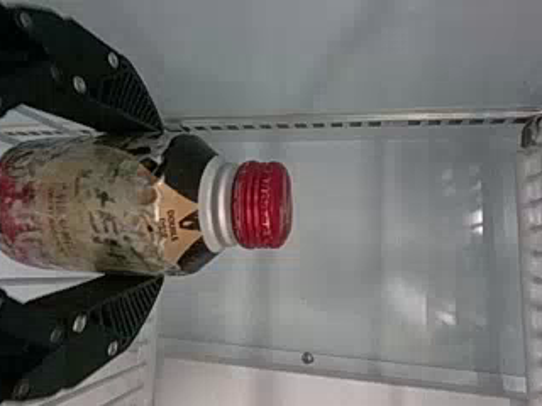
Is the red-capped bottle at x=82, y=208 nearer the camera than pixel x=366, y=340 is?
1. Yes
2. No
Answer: 1
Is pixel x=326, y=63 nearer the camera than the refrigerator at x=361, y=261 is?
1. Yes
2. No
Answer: 1
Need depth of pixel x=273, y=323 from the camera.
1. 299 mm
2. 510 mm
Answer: 1
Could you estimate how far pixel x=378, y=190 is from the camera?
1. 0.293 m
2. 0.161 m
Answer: 1
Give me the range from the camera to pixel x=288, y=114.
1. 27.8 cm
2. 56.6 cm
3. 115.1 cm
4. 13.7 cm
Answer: 1
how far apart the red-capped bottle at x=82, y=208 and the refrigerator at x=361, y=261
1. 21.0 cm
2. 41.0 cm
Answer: 1
